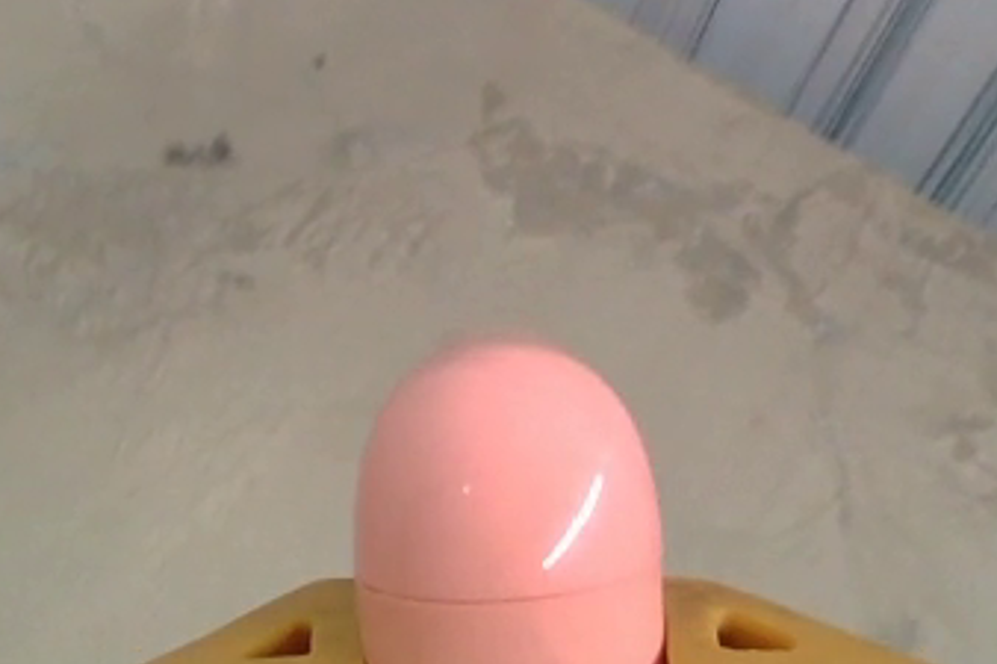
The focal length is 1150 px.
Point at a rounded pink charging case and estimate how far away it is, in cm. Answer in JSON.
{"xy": [508, 529], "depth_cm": 7.1}
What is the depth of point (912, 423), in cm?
47.5
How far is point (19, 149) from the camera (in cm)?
42.3
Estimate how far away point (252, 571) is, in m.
0.318
